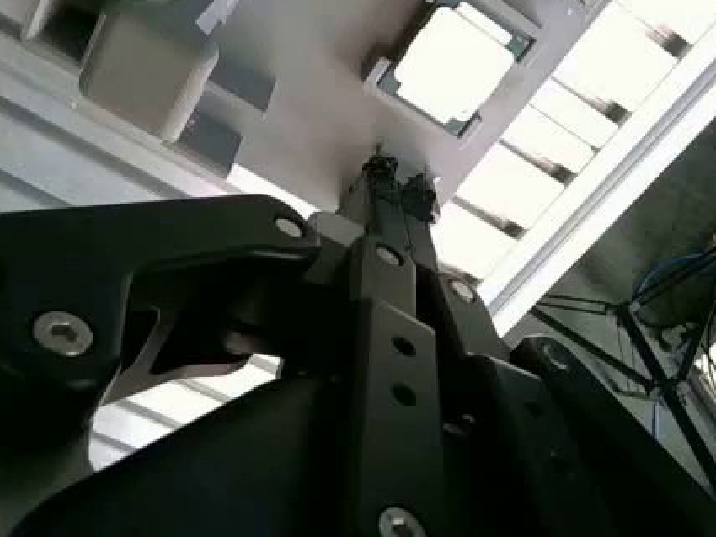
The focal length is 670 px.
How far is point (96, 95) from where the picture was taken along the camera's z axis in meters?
0.175

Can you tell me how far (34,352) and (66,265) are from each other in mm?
16

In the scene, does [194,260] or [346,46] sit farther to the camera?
[346,46]

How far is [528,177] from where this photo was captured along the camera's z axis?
0.354 m

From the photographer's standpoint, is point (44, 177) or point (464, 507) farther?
point (44, 177)

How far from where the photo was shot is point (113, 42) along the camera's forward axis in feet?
0.549

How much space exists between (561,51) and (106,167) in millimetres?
234

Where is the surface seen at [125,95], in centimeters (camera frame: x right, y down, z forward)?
(-6.2, -4.6, 17.5)

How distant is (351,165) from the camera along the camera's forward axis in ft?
1.116

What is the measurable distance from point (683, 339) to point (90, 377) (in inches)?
62.28

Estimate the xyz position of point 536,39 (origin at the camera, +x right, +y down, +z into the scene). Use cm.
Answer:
(7.9, -10.1, 29.5)

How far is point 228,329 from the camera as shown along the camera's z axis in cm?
11.1

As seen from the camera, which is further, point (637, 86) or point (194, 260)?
point (637, 86)

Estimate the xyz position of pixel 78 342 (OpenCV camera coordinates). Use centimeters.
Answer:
(-3.0, 0.8, 7.1)

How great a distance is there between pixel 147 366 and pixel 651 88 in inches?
11.93

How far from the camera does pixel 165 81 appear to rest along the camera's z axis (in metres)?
0.173

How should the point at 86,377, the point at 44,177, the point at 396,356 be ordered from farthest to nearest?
the point at 44,177 > the point at 396,356 > the point at 86,377

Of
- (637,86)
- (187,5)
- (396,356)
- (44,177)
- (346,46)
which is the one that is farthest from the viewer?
(44,177)

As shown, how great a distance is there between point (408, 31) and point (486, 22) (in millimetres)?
35

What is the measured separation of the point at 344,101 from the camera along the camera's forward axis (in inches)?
12.66

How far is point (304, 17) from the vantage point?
0.299 meters

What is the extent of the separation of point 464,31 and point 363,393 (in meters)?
0.244

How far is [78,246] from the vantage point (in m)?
0.085
